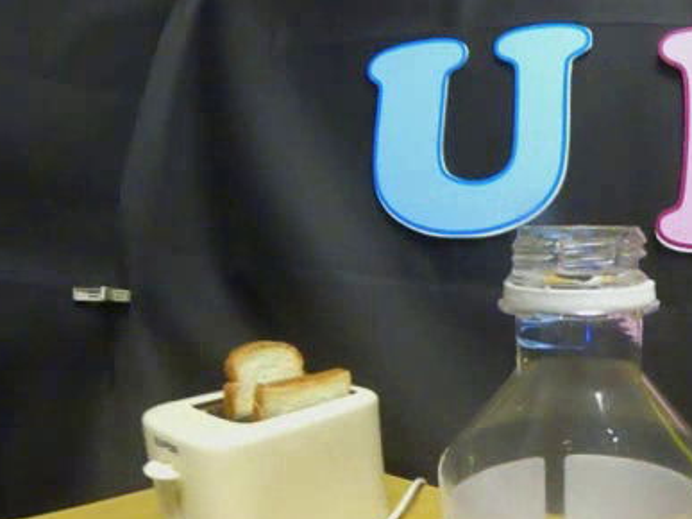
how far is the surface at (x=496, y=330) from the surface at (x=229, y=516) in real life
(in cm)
About 39.3 cm, straight-line.

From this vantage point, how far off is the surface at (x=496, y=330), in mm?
Somewhere near 655 mm.

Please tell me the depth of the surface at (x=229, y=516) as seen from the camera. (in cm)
About 39.9 cm.

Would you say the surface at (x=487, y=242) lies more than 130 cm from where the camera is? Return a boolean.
false

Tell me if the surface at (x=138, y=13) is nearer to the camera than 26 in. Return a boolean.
false

